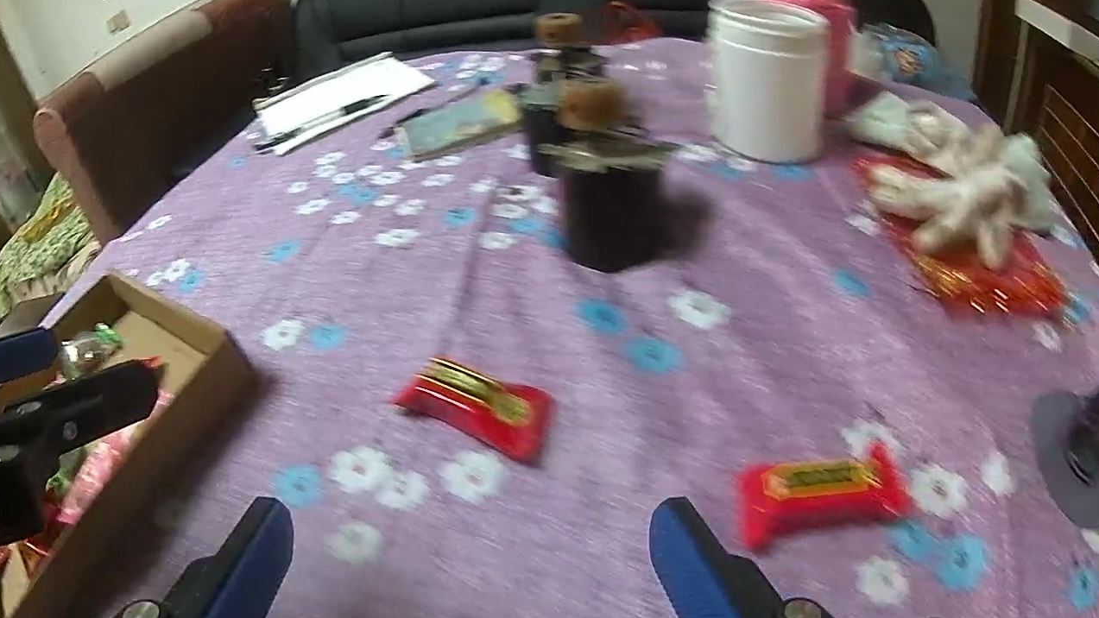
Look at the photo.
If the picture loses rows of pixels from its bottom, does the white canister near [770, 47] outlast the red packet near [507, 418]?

Yes

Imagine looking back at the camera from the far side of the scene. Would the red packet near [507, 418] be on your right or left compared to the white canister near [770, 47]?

Right

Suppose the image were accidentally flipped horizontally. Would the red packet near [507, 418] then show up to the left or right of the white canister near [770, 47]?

Right

